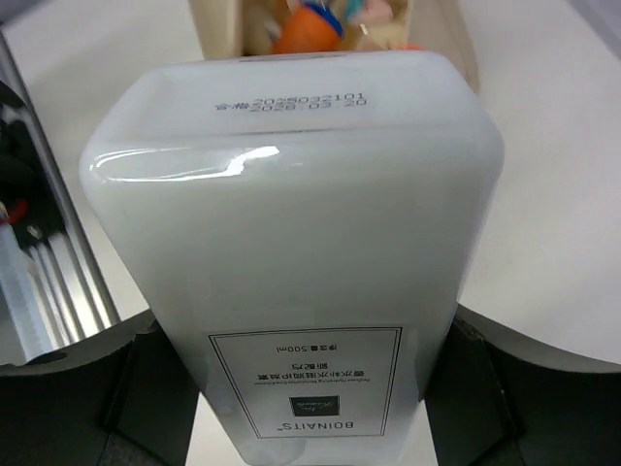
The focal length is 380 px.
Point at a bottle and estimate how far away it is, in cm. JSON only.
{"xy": [301, 214], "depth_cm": 6.2}
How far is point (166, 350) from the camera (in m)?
0.097
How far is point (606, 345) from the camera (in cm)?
41.0
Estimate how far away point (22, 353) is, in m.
0.524
